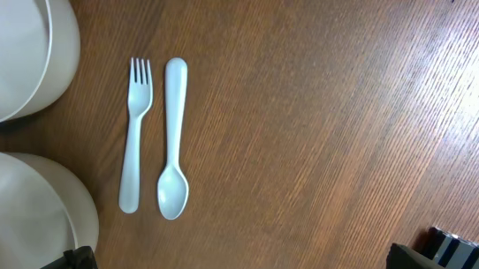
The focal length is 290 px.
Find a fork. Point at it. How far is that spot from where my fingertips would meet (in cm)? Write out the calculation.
Where the fingertips would meet: at (233, 262), depth ≈ 9.5 cm
Fork: at (140, 100), depth ≈ 29.0 cm
Forward = object depth - fingertip depth = 29.0 - 9.5 = 19.5 cm
Right of the fingertips ≈ -9.5 cm
Down from the fingertips ≈ -9.2 cm
Distance = √(forward² + right² + down²) = √(19.5² + (-9.5)² + (-9.2)²) = 23.6 cm
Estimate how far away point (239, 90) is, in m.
0.280
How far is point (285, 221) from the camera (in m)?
0.294
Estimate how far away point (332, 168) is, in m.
0.280
